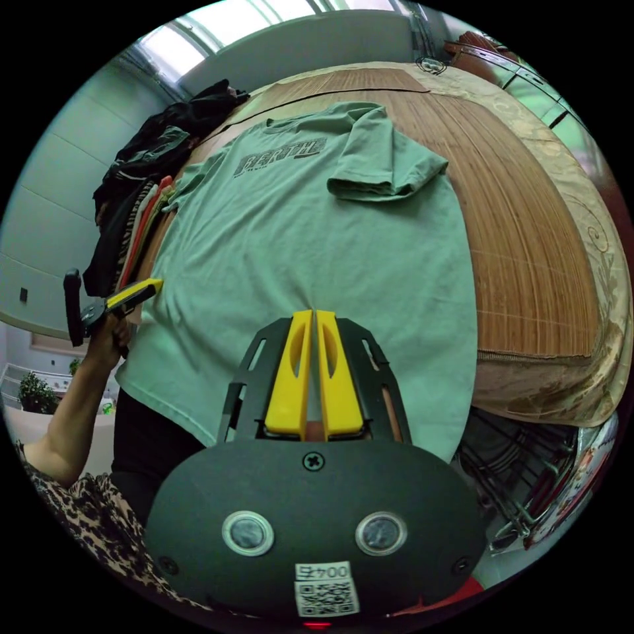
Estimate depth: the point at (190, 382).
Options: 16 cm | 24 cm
24 cm
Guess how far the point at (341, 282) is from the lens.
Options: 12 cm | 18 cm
18 cm
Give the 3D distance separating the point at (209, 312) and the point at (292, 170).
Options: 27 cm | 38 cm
27 cm
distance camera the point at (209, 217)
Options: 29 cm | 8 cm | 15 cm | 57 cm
29 cm
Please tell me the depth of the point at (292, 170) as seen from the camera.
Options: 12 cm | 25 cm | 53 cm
25 cm
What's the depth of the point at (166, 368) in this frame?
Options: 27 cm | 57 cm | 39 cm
27 cm
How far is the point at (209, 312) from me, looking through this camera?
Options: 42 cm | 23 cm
23 cm
